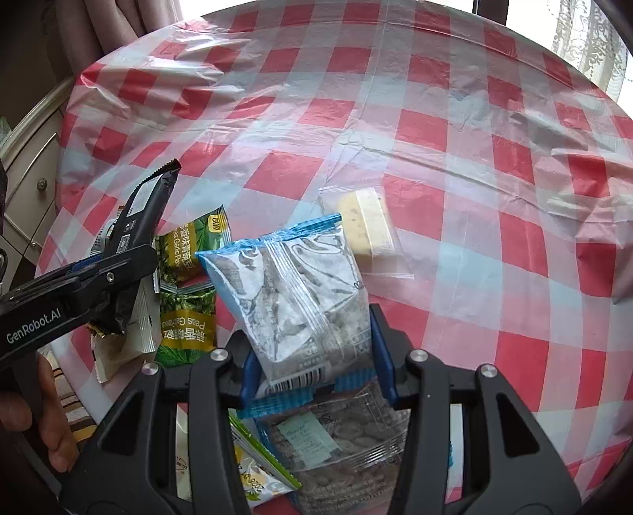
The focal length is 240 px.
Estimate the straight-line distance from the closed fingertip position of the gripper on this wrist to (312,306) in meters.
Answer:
0.034

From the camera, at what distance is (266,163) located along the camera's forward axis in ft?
0.711

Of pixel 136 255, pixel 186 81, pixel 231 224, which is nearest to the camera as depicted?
pixel 136 255

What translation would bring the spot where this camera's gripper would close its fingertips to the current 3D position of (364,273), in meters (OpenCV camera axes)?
(0.025, -0.021, 0.015)

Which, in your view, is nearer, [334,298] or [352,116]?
[334,298]

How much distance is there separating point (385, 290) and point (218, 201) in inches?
6.00

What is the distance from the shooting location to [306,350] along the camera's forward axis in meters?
0.087

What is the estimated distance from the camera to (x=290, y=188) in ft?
0.646

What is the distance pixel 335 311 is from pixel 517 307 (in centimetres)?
14.0

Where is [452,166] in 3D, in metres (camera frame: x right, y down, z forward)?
(0.127, -0.077, 0.200)

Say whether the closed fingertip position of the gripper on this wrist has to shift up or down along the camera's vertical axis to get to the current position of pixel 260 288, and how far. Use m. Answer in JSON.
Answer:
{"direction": "up", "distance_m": 0.019}

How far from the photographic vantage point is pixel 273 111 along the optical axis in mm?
270

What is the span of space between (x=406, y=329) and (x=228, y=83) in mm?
403

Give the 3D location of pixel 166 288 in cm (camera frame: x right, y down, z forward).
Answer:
(-10.3, 2.8, 13.9)

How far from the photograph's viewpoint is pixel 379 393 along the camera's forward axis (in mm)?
115

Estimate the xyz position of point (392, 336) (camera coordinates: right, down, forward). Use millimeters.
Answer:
(29, 36, 90)

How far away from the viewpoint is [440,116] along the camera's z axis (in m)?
0.226

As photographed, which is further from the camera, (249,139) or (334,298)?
(249,139)

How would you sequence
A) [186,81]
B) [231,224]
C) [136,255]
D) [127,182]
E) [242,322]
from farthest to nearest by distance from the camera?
1. [186,81]
2. [127,182]
3. [231,224]
4. [136,255]
5. [242,322]

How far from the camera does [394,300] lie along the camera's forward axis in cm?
14.3

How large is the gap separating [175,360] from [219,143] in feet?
0.748

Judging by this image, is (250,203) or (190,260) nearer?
(190,260)

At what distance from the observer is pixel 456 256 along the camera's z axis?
0.510 feet

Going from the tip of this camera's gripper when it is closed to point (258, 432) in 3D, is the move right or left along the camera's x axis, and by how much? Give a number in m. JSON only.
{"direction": "left", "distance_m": 0.035}

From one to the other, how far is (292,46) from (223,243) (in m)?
0.339

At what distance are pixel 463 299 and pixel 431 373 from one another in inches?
3.67

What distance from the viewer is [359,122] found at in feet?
0.784
